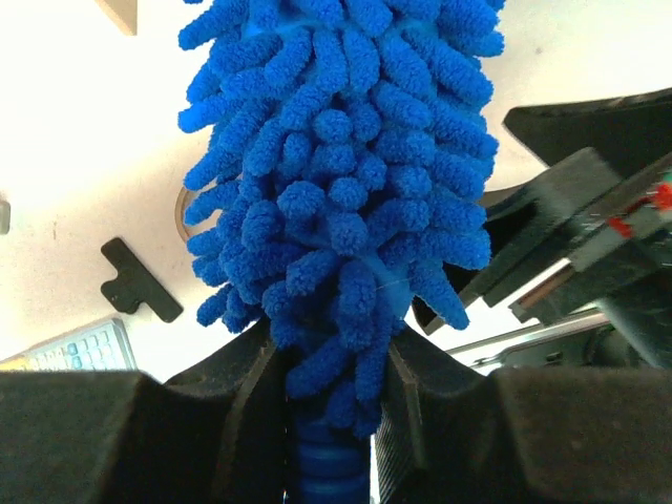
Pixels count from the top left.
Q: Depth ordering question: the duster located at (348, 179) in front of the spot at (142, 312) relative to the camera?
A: yes
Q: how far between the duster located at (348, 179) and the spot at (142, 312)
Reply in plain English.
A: The distance is about 364 mm.
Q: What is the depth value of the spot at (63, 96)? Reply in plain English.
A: It's 425 mm away.
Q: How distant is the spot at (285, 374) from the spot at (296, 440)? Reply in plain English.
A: My estimate is 22 mm.
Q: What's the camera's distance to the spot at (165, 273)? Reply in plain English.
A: It's roughly 404 mm from the lens.
